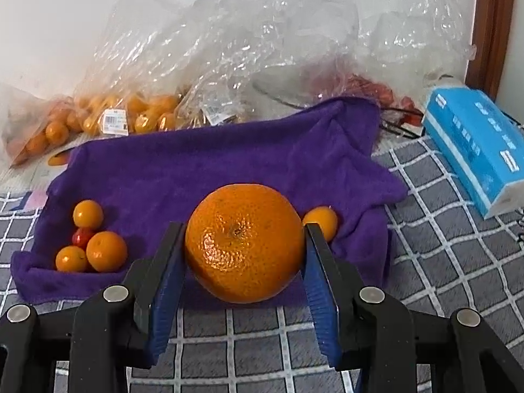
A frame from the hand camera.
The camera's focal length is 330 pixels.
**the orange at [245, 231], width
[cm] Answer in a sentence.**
It measures about 3.9cm.

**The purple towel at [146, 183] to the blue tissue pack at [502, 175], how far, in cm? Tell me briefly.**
Just about 38.6cm.

